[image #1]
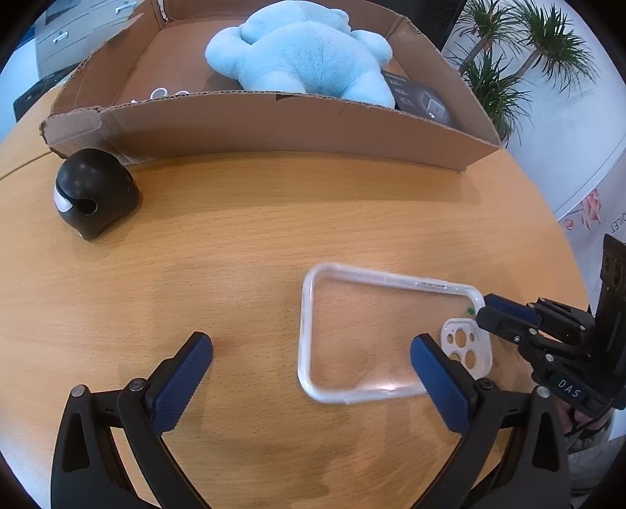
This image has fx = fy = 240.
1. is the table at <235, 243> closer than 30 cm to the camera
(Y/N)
Y
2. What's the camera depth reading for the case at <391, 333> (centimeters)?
13.1 cm
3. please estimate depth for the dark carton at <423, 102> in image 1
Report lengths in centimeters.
19.5 cm
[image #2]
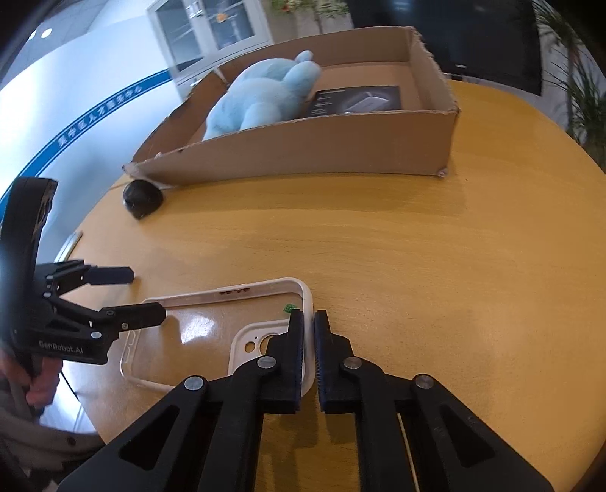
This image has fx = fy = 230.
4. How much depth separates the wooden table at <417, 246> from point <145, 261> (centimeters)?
7.0 cm
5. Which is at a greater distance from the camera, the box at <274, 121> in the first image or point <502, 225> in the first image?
Point <502, 225> in the first image
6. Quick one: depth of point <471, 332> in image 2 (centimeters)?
10.1 cm
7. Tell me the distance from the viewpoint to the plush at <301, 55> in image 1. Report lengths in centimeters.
11.9 cm
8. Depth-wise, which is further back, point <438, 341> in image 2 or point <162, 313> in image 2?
Point <162, 313> in image 2
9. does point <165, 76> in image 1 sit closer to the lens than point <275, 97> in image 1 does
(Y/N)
N
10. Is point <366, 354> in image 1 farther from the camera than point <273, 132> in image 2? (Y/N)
N
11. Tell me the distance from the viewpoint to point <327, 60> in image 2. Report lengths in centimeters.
35.0 cm
